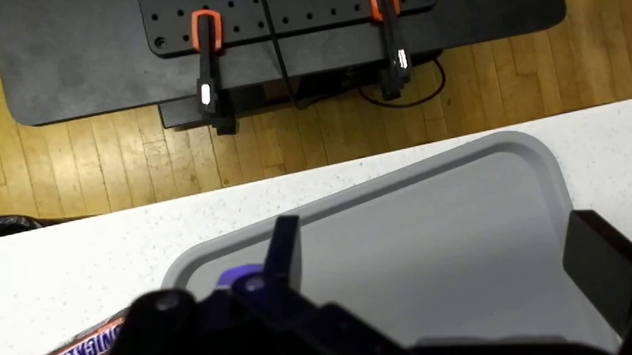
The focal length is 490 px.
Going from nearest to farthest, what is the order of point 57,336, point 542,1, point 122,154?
point 57,336
point 542,1
point 122,154

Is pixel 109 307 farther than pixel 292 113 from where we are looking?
No

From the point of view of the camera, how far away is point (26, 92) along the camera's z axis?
506 mm

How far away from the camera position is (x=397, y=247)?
492mm

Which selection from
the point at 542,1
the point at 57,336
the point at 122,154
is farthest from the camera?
the point at 122,154

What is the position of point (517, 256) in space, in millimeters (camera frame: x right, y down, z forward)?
(207, 81, 499)

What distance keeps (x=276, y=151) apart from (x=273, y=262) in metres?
1.26

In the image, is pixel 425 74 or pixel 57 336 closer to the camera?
pixel 57 336

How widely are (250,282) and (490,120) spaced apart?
139.8cm

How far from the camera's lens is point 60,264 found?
1.561 feet

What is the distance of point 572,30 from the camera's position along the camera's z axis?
54.81 inches

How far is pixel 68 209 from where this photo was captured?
135.0 cm

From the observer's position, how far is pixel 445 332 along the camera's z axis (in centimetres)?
49.7

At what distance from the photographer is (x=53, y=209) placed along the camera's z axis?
1.35 m

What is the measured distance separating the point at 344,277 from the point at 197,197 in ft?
0.54

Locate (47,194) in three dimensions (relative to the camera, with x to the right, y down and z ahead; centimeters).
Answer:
(-70.9, 4.5, 134.4)

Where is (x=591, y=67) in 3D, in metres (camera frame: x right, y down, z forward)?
(0.806, -0.323, 1.405)

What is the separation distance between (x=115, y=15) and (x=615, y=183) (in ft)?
1.78

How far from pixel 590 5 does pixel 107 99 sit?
139.9 centimetres

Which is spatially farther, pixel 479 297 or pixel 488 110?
pixel 488 110

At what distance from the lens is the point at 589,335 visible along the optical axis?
50.6cm

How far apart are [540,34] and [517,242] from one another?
1099mm

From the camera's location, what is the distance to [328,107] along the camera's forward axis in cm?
137.7
